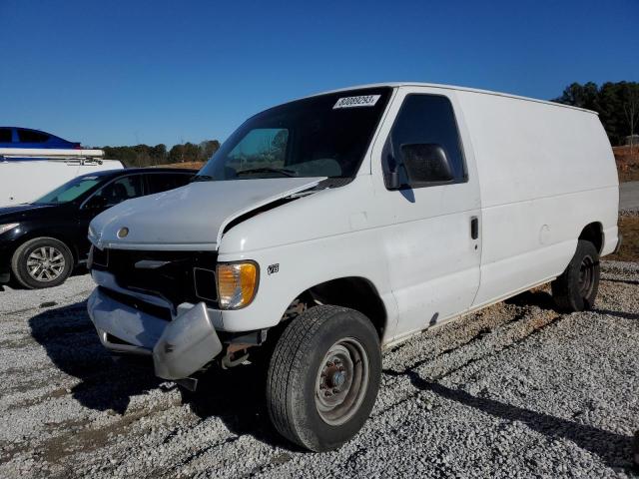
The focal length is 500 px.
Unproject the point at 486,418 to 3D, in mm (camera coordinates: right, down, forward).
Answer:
(1042, 1116, 3143)

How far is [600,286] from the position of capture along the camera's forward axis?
254 inches

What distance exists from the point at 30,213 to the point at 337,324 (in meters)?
6.68

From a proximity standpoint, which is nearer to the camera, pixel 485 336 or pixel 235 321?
pixel 235 321

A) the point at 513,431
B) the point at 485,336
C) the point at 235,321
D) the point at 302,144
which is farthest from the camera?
the point at 485,336

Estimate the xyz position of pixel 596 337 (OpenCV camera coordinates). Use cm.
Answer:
(252, 89, 458)

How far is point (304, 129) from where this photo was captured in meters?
3.68

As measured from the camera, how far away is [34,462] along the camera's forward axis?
9.43ft

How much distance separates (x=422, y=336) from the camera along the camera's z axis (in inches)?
187

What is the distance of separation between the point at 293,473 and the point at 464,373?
173cm

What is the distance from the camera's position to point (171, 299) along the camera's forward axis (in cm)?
279

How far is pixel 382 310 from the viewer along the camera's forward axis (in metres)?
3.14

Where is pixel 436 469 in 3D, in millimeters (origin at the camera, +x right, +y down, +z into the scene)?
(612, 1201, 2633)

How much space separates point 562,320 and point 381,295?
294 cm

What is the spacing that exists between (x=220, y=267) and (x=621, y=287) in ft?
19.0

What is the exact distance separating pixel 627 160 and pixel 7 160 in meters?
41.0

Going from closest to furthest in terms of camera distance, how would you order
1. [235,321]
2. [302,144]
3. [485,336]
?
1. [235,321]
2. [302,144]
3. [485,336]

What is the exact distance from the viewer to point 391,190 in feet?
10.3

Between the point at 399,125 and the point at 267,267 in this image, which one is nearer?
the point at 267,267

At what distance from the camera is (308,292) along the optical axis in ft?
10.0

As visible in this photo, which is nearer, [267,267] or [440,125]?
[267,267]

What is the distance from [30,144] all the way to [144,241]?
13367 mm

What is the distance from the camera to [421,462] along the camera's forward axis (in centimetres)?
270
